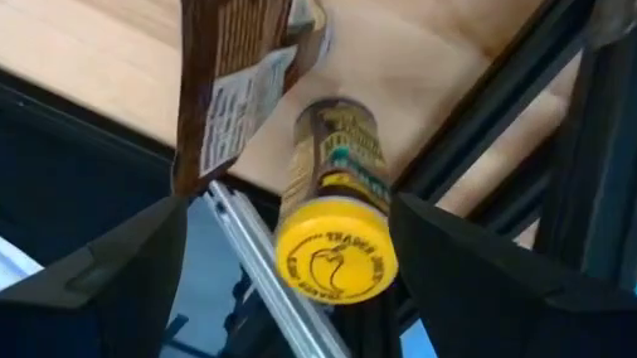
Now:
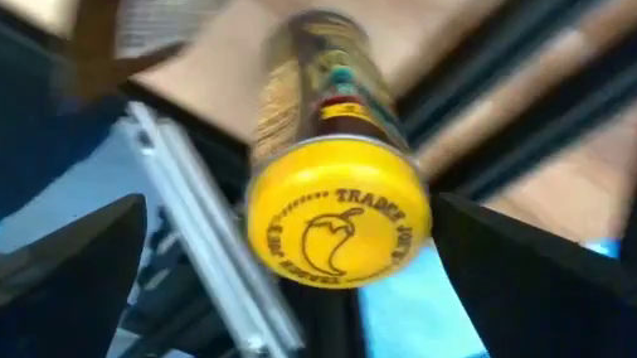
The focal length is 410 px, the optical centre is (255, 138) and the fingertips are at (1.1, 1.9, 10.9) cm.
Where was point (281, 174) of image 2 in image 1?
[294, 222]
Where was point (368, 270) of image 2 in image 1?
[358, 289]
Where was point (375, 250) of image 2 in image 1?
[360, 274]
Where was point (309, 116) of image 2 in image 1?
[315, 183]
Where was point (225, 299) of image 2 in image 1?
[287, 329]
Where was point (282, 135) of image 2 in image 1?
[299, 196]
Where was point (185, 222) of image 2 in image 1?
[253, 269]
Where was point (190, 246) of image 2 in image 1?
[260, 290]
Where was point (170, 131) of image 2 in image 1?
[237, 201]
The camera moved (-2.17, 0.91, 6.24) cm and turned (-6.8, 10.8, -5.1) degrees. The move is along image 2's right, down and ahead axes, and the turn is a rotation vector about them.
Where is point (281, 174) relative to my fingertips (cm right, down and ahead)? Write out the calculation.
Same point in image 1: (294, 222)
Lens distortion: small
Without the rotation = (294, 222) rotated by (6.8, -10.8, 5.1) degrees = (211, 172)
Disparity in x = 211 - 281 = -70 px
Pixels from centre = 211 - 255 = -44 px
Depth = (focal length * move right - pixels from centre * move ahead) / disparity = (410 * (-2.17) - (-44) * 6.24) / (-70) = (-889.7 - (-274.56)) / (-70) = -615.14 / (-70) = 8.8 cm
Right of the camera = (x - centre x) * depth / focal length = (281 - 255) * 8.8 / 410 = 0.6 cm
Down from the camera = (y - centre y) * depth / focal length = (174 - 138) * 8.8 / 410 = 0.8 cm
From the fingertips = (right, down, depth) - fingertips = (0.6, 0.8, 8.8) - (1.1, 1.9, 10.9) = (-0.5, -1.1, -2.1) cm
If I closed now, would that point be between the fingertips? maybe
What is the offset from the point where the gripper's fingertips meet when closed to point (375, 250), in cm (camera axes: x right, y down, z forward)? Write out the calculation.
Same point in image 1: (360, 274)
Lens distortion: small
Without the rotation = (360, 274) rotated by (6.8, -10.8, 5.1) degrees = (269, 224)
Disparity in x = 269 - 375 = -106 px
Pixels from centre = 269 - 255 = 14 px
Depth = (focal length * move right - pixels from centre * move ahead) / disparity = (410 * (-2.17) - 14 * 6.24) / (-106) = (-889.7 - 87.36) / (-106) = -977.06 / (-106) = 9.2 cm
Right of the camera = (x - centre x) * depth / focal length = (375 - 255) * 9.2 / 410 = 2.7 cm
Down from the camera = (y - centre y) * depth / focal length = (250 - 138) * 9.2 / 410 = 2.5 cm
From the fingertips = (right, down, depth) - fingertips = (2.7, 2.5, 9.2) - (1.1, 1.9, 10.9) = (1.6, 0.6, -1.7) cm
If I closed now, would that point be between the fingertips? yes
